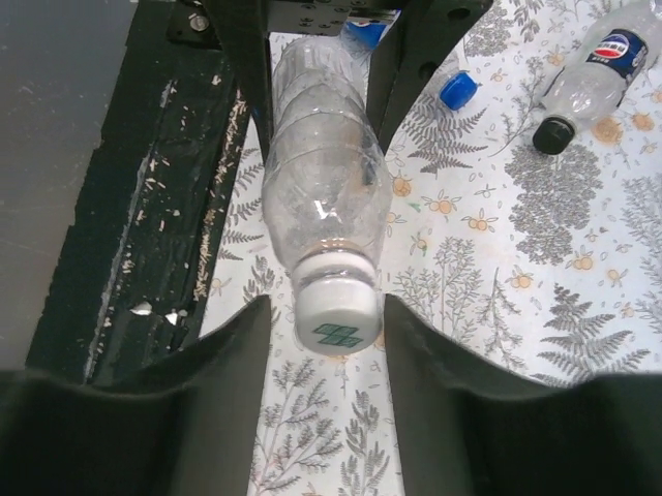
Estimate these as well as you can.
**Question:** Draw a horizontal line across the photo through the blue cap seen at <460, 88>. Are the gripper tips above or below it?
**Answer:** Below

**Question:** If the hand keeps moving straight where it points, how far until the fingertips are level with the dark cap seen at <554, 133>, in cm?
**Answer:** 22.6 centimeters

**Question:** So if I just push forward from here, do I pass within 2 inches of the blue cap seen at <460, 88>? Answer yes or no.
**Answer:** No

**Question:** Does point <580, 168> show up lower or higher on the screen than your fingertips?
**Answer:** Higher

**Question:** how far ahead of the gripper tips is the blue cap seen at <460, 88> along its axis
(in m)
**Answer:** 0.259 meters

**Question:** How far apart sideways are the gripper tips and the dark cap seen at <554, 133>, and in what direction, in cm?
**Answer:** Right 19.6 centimeters

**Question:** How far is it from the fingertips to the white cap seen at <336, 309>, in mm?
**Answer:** 21 millimeters

